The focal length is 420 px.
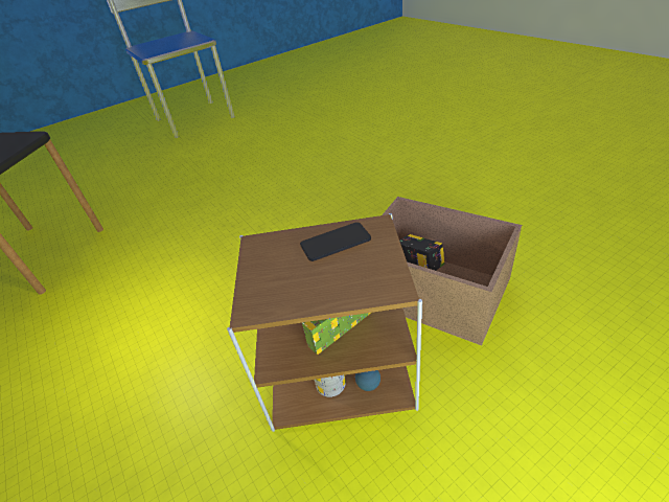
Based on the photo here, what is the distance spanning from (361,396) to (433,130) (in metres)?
1.608

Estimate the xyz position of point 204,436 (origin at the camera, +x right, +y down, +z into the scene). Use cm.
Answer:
(-33.5, 47.7, 107.3)

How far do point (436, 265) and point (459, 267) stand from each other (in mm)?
180

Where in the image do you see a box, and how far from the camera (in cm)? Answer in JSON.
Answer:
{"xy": [422, 252], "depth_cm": 126.9}

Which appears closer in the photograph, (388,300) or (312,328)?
(388,300)

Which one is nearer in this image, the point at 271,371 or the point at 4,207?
the point at 271,371

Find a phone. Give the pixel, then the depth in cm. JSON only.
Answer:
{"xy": [335, 241], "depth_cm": 95.5}

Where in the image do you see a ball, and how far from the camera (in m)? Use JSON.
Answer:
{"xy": [368, 380], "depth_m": 1.063}

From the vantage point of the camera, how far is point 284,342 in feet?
3.311

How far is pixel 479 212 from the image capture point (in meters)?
1.649

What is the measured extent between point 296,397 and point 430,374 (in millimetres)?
367

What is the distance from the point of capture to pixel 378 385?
111.3 cm

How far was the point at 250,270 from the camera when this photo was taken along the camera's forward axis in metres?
0.924

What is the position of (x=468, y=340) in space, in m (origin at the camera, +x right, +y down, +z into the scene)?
(0.387, 0.257, 1.200)

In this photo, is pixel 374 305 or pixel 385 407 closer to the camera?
pixel 374 305

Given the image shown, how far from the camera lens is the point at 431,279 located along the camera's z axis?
1.132 metres

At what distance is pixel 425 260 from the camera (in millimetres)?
1275

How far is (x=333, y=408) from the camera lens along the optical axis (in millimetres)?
1077

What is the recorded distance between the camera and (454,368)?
114.0 cm

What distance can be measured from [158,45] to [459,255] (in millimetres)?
2178
